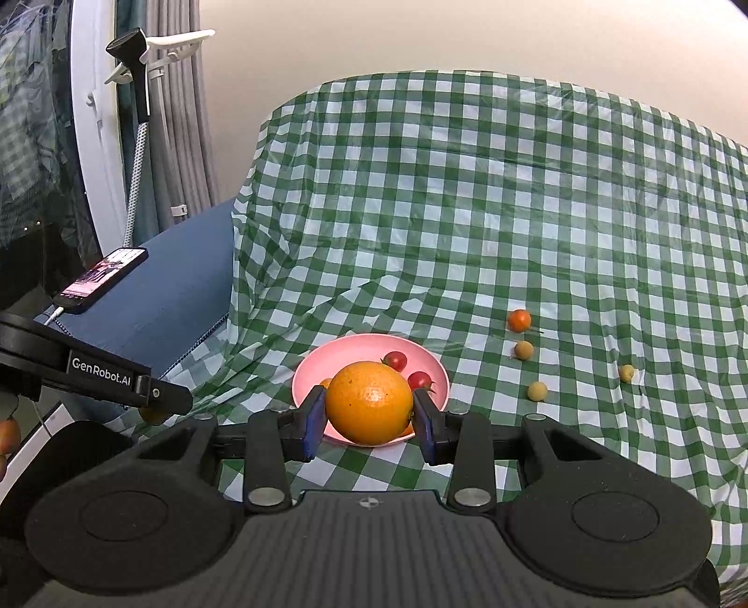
If the robot picked up the yellow fruit at pixel (370, 400) and set it down at the pink plate at pixel (333, 355), would the object move farther from the camera or closer to the camera? -> Farther
Which way must the yellow fruit at pixel (370, 400) move to reach the small orange tomato at pixel (520, 319), left or right? -> Right
Would a 7 cm gap between the fingers be too small for the yellow fruit at pixel (370, 400)? -> No
If the robot picked up the green checked cloth at pixel (416, 206) and carried it over to the pink plate at pixel (333, 355), would it move up or down in the image? -> Down
In this photo, which way must the small orange tomato at pixel (520, 319) travel vertically to reach the green checked cloth at pixel (416, 206): up or down? -> Up
hey, quick one: if someone slid the small orange tomato at pixel (520, 319) over to the yellow fruit at pixel (370, 400), would it be getting closer to the camera or farther from it? -> Closer
On screen, is the green checked cloth at pixel (416, 206) positioned down or up compared with the yellow fruit at pixel (370, 400)? -> Up
To end up at the pink plate at pixel (333, 355), should the small orange tomato at pixel (520, 319) be nudged left or right? -> Left
